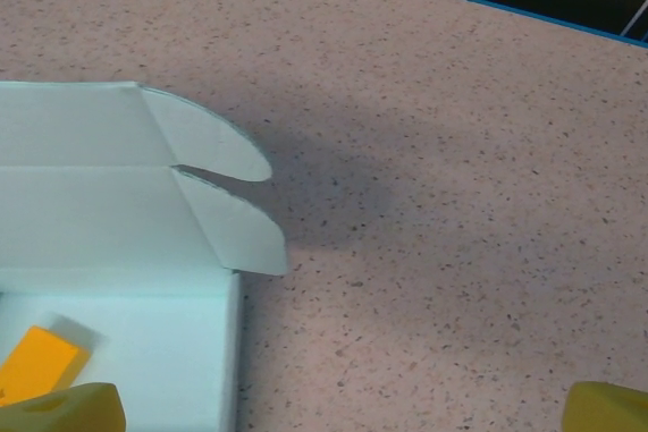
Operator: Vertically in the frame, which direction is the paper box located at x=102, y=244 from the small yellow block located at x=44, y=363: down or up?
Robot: Up.
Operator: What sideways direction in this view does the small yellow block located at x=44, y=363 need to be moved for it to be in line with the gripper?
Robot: Right.
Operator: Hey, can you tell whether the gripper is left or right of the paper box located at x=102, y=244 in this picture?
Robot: Right.
